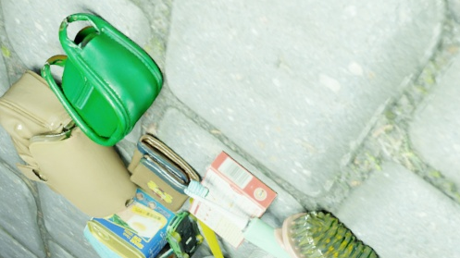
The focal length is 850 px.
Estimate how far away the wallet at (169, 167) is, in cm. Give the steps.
Edges: (133, 155), (188, 197)
Actual span ≈ 8.5 cm
Span in the image = √((188 - 133)² + (197 - 155)²) = 69 px
Distance from the camera = focal length · actual span / span in the image = 850 · 8.5 / 69 = 104.7 cm
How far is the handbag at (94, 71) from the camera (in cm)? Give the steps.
Edges: (59, 26), (154, 101)
Actual span ≈ 12.5 cm
Span in the image = √((154 - 59)² + (101 - 26)²) = 121 px
Distance from the camera = focal length · actual span / span in the image = 850 · 12.5 / 121 = 87.8 cm
